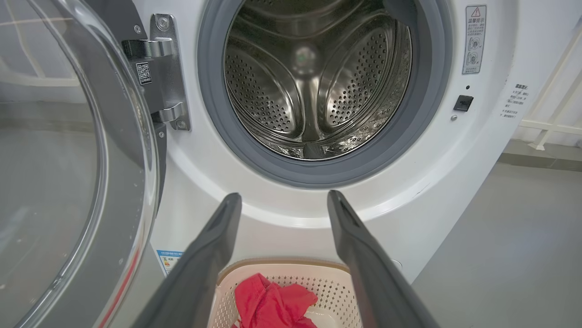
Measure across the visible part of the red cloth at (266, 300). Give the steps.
Real size ≈ 15.0 cm
Opposite edges: (236, 300), (316, 300)
Size in the image = 316 - 236 = 80 px
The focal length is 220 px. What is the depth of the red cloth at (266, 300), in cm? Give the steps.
Distance from the camera = focal length * real size / size in the image = 220 * 15.0 / 80 = 41.2 cm
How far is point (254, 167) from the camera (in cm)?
35.7
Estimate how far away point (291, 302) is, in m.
0.396
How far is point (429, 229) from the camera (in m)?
0.418
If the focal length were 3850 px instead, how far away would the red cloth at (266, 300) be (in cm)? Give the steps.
Distance from the camera = focal length * real size / size in the image = 3850 * 15.0 / 80 = 721.9 cm
